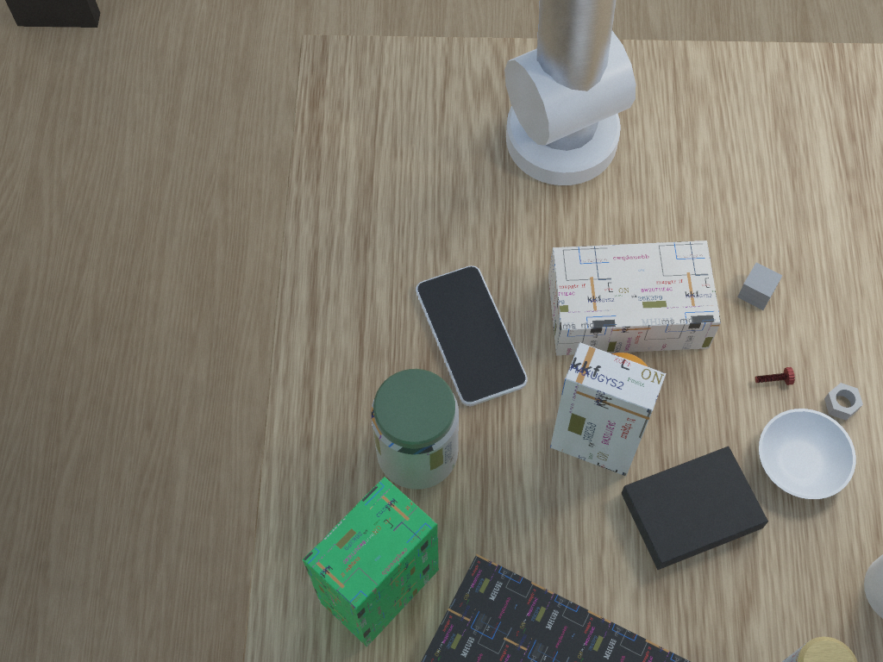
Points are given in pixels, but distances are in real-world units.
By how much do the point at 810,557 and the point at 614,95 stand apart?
20.86 inches

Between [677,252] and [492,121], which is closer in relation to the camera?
[677,252]

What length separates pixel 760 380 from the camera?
1292mm

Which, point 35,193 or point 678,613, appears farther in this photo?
point 35,193

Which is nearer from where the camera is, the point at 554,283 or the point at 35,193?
the point at 554,283

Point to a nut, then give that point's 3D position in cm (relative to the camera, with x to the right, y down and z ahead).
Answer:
(848,394), at (43.4, 6.8, 128.8)

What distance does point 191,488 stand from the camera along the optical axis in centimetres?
198.9

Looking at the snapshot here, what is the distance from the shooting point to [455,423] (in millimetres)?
1166

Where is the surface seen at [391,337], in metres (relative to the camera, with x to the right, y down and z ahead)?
(-0.056, 0.007, 1.330)

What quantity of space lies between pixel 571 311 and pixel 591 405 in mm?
161

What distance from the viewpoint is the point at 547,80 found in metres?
1.290

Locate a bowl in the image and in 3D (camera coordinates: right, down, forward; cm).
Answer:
[807,453], at (38.4, 12.9, 126.4)

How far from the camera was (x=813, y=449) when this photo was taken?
1266 millimetres

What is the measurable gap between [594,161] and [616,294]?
7.54 inches

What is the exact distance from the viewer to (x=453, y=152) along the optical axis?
1.437 meters

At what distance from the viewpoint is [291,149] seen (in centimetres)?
144.1

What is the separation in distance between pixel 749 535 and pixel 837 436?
0.142m

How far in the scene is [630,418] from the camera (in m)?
1.128

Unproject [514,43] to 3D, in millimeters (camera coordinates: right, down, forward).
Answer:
(91, -360, 1508)
